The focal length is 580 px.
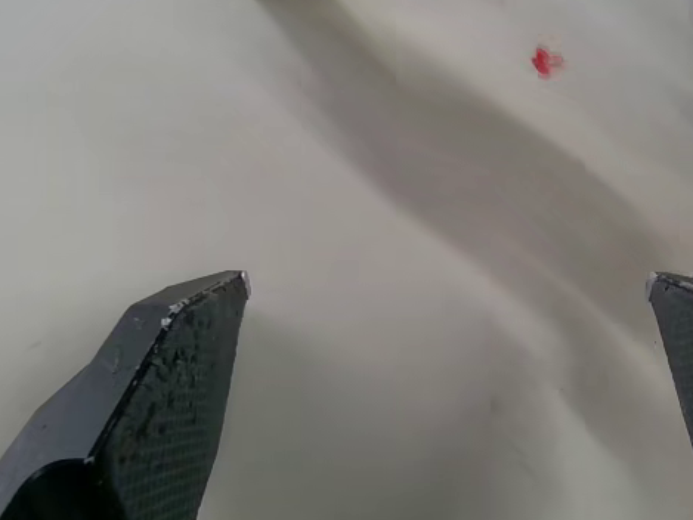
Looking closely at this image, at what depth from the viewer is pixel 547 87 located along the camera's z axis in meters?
0.168

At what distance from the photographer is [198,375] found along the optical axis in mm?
79

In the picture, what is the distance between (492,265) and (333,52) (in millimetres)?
71

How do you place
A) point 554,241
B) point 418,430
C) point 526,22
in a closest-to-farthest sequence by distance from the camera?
point 418,430, point 554,241, point 526,22

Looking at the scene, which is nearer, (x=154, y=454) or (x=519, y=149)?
(x=154, y=454)

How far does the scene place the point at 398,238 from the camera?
0.127 m

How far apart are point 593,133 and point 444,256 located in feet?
0.233

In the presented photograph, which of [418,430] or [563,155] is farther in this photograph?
[563,155]

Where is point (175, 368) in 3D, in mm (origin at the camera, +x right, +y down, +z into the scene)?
(-21, 13, 72)

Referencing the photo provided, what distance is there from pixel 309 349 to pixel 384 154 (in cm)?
5.5

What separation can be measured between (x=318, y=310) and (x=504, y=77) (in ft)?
0.319

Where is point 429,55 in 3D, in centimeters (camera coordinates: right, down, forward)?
(2.4, -5.8, 16.2)

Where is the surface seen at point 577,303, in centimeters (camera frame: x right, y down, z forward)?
(5.3, 1.0, 12.9)

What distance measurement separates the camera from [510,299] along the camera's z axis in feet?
0.412

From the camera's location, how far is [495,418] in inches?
4.33

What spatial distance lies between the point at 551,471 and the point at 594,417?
16 millimetres

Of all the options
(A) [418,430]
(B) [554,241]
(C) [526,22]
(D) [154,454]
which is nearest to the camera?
(D) [154,454]

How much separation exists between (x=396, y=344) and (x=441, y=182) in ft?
0.148

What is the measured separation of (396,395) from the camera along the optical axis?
10.7 cm

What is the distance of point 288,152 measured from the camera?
5.20 inches

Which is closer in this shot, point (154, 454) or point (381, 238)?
point (154, 454)

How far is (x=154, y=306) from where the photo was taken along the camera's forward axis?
0.249ft

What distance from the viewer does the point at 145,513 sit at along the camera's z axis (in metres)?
0.066
